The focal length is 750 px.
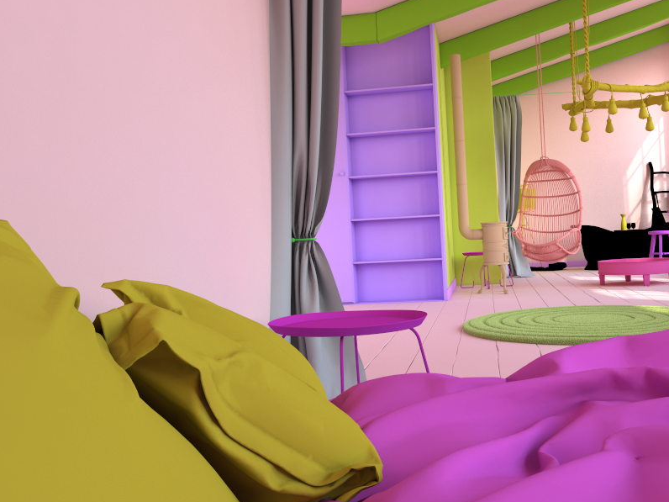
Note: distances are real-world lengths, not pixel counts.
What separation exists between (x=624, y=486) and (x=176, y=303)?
969mm

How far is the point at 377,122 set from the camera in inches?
327

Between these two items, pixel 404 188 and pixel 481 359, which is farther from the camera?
pixel 404 188

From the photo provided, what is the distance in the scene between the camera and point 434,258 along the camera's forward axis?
26.3 feet

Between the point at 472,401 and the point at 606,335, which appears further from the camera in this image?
the point at 606,335

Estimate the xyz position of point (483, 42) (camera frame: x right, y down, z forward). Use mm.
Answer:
(1827, -2553, 9016)

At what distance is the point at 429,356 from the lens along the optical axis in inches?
179

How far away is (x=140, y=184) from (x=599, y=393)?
1.38 m

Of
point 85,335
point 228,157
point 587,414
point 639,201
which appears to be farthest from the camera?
point 639,201

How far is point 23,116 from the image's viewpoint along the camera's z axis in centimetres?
165

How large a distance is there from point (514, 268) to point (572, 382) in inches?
387

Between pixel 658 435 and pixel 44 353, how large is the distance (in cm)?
89

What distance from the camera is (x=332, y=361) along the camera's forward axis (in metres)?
3.50

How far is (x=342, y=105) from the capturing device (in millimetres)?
8134

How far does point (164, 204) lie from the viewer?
2.33 meters

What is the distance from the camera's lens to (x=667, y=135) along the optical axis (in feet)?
41.2

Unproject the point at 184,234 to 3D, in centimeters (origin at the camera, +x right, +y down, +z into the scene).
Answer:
(-49, -6, 248)

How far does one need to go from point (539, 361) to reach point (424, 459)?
550mm

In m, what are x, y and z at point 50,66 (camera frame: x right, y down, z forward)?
(-0.66, -0.43, 1.75)

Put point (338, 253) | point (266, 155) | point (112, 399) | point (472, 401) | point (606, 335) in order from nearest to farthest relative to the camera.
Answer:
point (112, 399) < point (472, 401) < point (266, 155) < point (606, 335) < point (338, 253)

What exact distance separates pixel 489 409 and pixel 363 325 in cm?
131

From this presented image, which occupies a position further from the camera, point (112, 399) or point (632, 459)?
point (632, 459)

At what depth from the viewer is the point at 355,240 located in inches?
331
